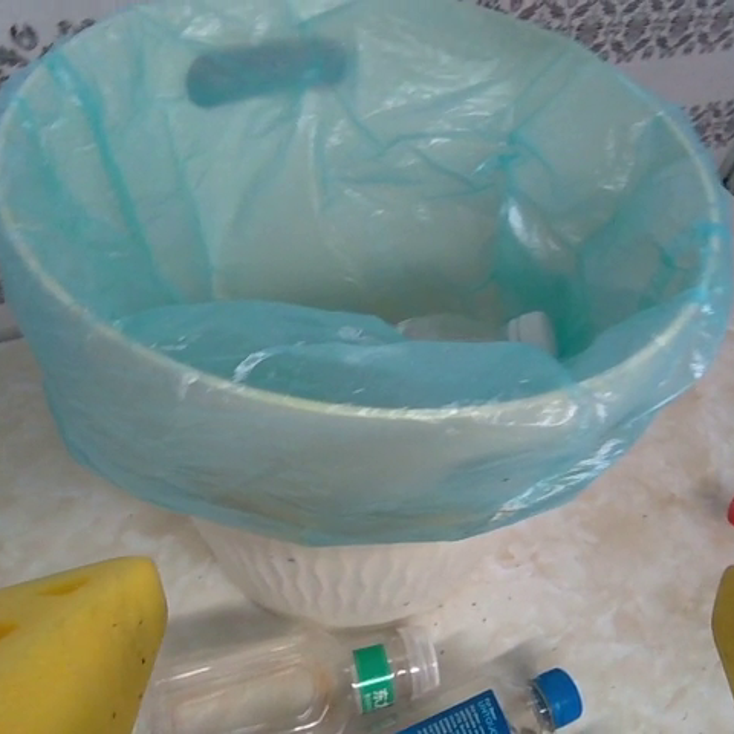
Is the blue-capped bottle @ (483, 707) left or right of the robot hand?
right
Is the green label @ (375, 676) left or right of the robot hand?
left
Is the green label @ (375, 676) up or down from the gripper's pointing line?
down
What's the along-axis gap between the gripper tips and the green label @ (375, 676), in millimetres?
161
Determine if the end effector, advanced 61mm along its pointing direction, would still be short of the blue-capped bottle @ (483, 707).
Yes
